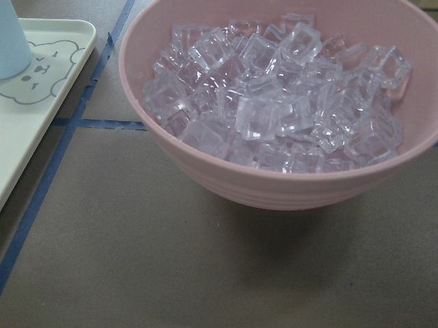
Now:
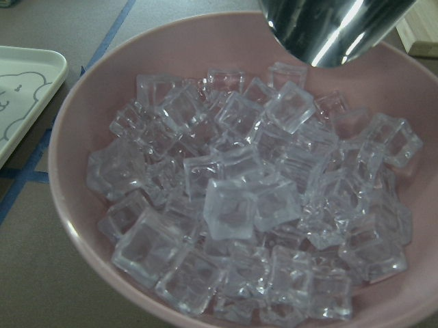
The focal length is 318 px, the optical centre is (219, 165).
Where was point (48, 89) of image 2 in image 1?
[83, 53]
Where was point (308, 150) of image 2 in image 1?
[317, 76]
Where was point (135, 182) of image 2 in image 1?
[179, 105]
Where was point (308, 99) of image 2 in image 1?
[316, 36]
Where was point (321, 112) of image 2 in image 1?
[327, 50]
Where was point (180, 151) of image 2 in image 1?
[211, 86]
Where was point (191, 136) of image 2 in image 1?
[219, 75]
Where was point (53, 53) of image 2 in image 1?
[82, 22]
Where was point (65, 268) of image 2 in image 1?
[121, 188]
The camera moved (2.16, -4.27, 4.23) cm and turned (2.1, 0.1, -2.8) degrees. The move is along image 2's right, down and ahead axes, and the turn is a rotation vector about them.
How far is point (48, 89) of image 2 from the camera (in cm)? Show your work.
Match in image 1: (83, 53)
Lens distortion: small
Corrected for the turn = (83, 53) rotated by (-2.1, -0.1, 2.8) degrees = (89, 59)
Shift in x = 89 - 48 = 41 px
Pixels from centre = 89 - 219 = -130 px
Depth = (focal length * move right - pixels from centre * move ahead) / shift = (318 * 2.16 - (-130) * 4.23) / 41 = (686.88 - (-549.9)) / 41 = 1236.78 / 41 = 30.2 cm
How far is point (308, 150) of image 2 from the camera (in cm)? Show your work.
Match in image 1: (317, 76)
Lens distortion: small
Corrected for the turn = (317, 76) rotated by (-2.1, -0.1, 2.8) degrees = (319, 93)
Shift in y = 93 - 150 = -57 px
Pixels from centre = 93 - 165 = -72 px
Depth = (focal length * move down - pixels from centre * move ahead) / shift = (318 * (-4.27) - (-72) * 4.23) / (-57) = (-1357.86 - (-304.56)) / (-57) = -1053.3 / (-57) = 18.5 cm
